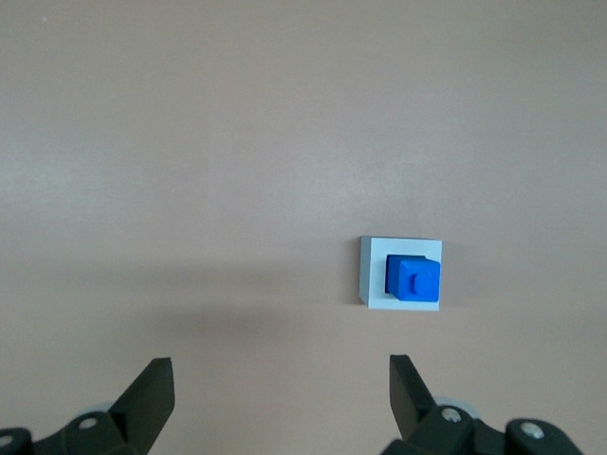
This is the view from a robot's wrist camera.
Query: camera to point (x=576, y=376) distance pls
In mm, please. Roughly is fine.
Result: 547
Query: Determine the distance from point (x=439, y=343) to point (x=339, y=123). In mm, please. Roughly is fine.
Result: 358
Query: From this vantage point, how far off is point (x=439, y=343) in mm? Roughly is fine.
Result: 543
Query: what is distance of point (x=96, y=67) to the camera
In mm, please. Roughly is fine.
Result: 524
